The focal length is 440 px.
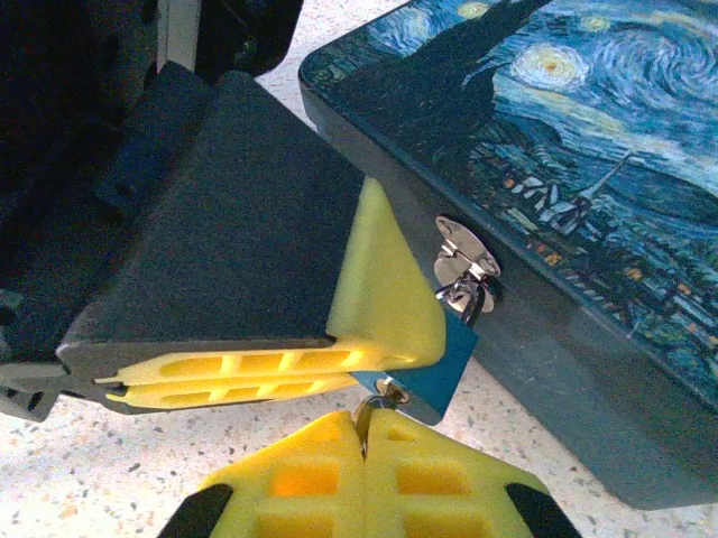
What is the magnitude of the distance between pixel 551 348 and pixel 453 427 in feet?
0.18

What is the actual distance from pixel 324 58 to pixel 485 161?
0.07 m

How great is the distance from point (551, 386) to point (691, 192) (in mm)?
63

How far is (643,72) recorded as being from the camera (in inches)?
5.19

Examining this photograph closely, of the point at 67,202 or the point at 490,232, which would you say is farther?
the point at 490,232

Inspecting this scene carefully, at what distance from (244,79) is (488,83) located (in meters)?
0.08

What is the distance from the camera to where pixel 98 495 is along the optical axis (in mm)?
153

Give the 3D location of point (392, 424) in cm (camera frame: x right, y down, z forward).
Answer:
(0.6, 2.9, 8.3)

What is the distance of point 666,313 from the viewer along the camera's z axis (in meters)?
0.09

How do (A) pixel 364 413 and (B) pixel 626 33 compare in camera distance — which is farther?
(B) pixel 626 33

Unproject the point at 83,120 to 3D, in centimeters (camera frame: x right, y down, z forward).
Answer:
(-4.6, -2.5, 7.2)

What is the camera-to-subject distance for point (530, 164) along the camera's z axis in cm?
11.7

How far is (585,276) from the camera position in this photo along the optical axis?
0.10 m

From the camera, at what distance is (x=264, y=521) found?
58 mm

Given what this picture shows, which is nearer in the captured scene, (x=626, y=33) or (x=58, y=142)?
(x=58, y=142)

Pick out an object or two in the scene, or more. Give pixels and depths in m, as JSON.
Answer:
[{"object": "box", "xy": [583, 135], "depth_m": 0.121}, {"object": "key", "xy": [381, 392], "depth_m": 0.096}, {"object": "padlock", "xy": [440, 371], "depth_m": 0.097}]

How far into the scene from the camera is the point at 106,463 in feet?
0.52

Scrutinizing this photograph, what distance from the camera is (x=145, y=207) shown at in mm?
68
